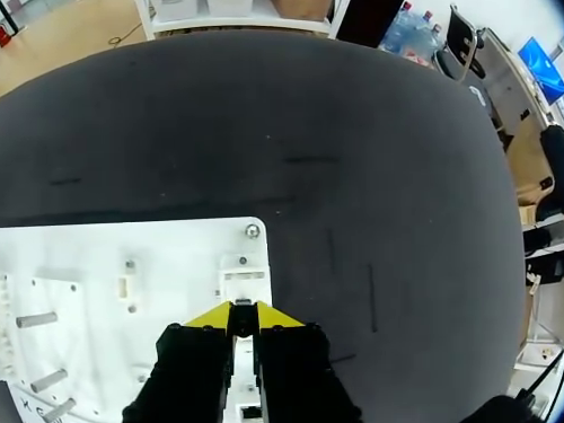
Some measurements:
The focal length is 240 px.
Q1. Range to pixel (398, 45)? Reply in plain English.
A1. The camera's distance to pixel (398, 45) comes out to 1227 mm.

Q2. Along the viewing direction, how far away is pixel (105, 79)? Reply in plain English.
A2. In camera coordinates, pixel (105, 79) has a depth of 170 mm.

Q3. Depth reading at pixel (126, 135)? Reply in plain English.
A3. The camera is separated from pixel (126, 135) by 161 mm.

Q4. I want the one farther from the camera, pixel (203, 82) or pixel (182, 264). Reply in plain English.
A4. In this photo, of pixel (203, 82) and pixel (182, 264), the more distant one is pixel (203, 82).

